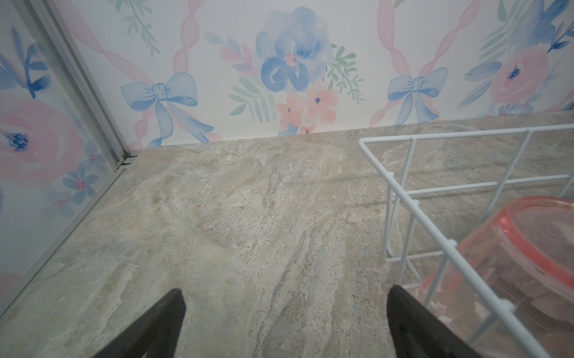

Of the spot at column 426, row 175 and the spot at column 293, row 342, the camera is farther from the spot at column 426, row 175.
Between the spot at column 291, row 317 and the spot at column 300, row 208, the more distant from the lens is the spot at column 300, row 208.
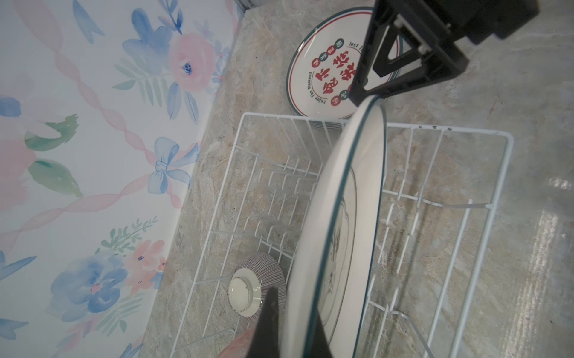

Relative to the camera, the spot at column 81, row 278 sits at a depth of 45.3 cm.
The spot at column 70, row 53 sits 37.0 cm from the camera.
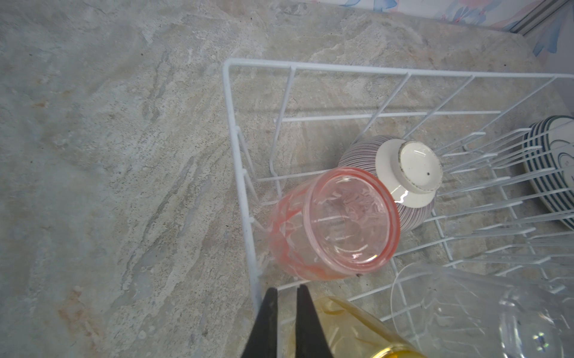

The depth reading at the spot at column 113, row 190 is 19.8 cm.
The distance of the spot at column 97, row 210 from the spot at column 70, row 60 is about 17.1 cm.
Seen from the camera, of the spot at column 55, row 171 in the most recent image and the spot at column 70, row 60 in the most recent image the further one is the spot at column 70, row 60 in the most recent image.
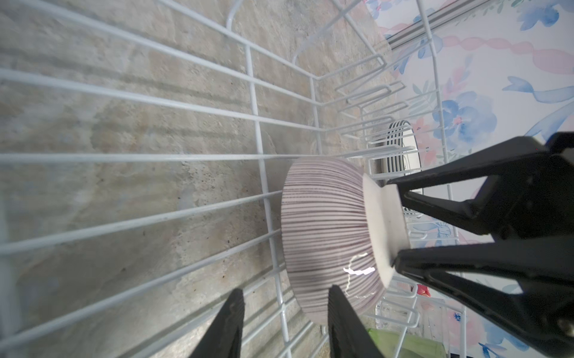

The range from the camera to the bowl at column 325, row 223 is 10.6 cm.
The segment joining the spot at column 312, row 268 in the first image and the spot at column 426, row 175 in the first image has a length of 24.9 cm.
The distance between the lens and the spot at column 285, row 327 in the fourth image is 17.2 cm.
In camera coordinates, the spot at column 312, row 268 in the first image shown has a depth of 21.1 cm.
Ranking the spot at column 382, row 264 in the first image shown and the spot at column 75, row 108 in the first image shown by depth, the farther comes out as the spot at column 75, row 108 in the first image shown.
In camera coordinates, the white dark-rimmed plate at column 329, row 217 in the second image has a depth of 6.9 cm.
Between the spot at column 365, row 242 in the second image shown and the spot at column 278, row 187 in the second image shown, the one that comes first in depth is the spot at column 365, row 242 in the second image shown.
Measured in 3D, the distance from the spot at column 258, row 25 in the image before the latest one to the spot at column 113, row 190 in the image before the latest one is 29.0 cm.
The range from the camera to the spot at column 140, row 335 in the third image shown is 17.1 cm.
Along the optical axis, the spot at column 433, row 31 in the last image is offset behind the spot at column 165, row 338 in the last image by 48.9 cm.
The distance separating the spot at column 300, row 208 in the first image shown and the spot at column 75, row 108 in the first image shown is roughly 43.7 cm.
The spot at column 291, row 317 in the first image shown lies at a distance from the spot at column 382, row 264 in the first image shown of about 10.6 cm.
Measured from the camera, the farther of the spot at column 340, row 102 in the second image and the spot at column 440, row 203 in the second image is the spot at column 340, row 102 in the second image.
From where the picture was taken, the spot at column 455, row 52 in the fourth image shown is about 57.2 cm away.
